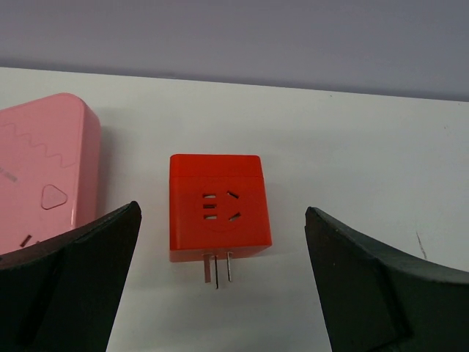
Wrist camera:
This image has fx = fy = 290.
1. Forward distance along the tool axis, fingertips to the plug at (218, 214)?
Close to 0.7 cm.
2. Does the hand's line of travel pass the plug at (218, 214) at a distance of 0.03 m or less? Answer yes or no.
Yes
